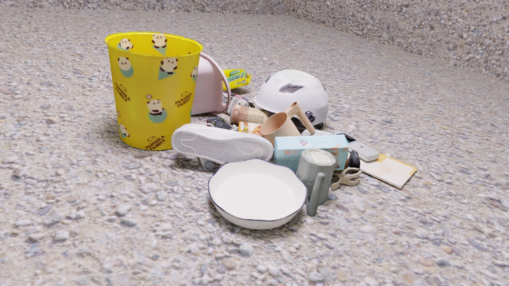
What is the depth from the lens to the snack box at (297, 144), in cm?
88.3
